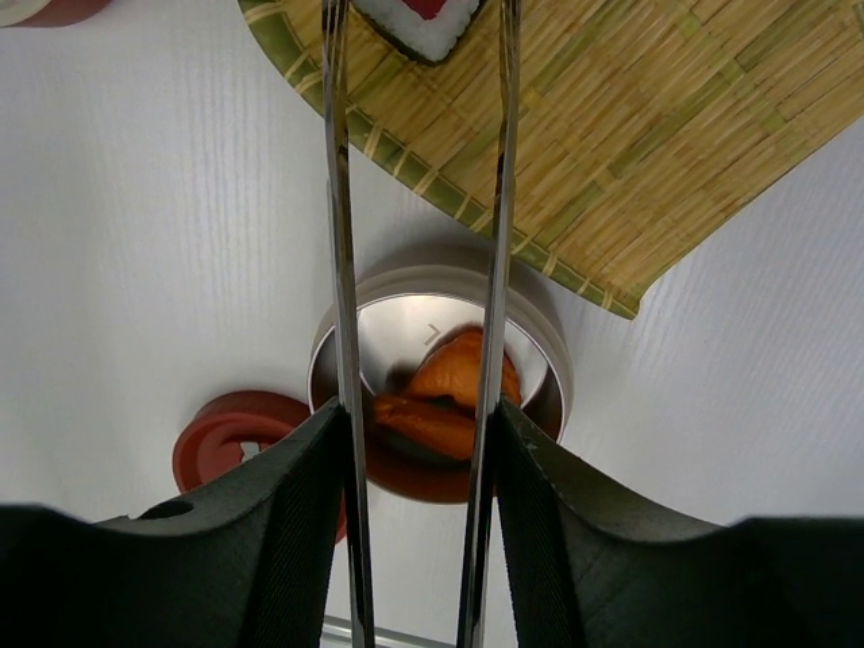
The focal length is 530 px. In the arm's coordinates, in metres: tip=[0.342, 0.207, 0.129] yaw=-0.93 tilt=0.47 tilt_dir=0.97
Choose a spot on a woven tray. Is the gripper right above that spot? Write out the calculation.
Woven tray: pixel (667, 108)
Spot straight below the gripper: (459, 274)
Error right in the picture: about 0.076 m
Error up in the picture: about 0.074 m
Picture right, in the arm's axes = (cos(yaw), sin(yaw)) = (cos(-0.93), sin(-0.93)) = (0.598, -0.802)
Picture up, in the arm's axes = (-sin(yaw), cos(yaw)) = (0.802, 0.598)
Move = error right * picture right + error up * picture up = 0.076 * (0.598, -0.802) + 0.074 * (0.802, 0.598) = (0.105, -0.017) m
New position = tip + move = (0.342, 0.207) + (0.105, -0.017) = (0.447, 0.190) m
Length of the move = sqrt(0.105^2 + (-0.017)^2) = 0.106 m
Lined up (within 0.02 m)? 0.106 >= 0.02, so no
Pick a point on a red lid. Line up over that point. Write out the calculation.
Red lid: pixel (238, 424)
Spot straight below the gripper: (459, 274)
Error right in the picture: about -0.121 m
Error up in the picture: about -0.096 m
Picture right, in the arm's axes = (cos(yaw), sin(yaw)) = (cos(-0.93), sin(-0.93)) = (0.598, -0.802)
Picture up, in the arm's axes = (-sin(yaw), cos(yaw)) = (0.802, 0.598)
Move = error right * picture right + error up * picture up = -0.121 * (0.598, -0.802) + (-0.096) * (0.802, 0.598) = (-0.149, 0.040) m
New position = tip + move = (0.342, 0.207) + (-0.149, 0.040) = (0.193, 0.247) m
Length of the move = sqrt((-0.149)^2 + 0.040^2) = 0.154 m
Lined up before the move (within 0.02 m)? 0.154 >= 0.02, so no
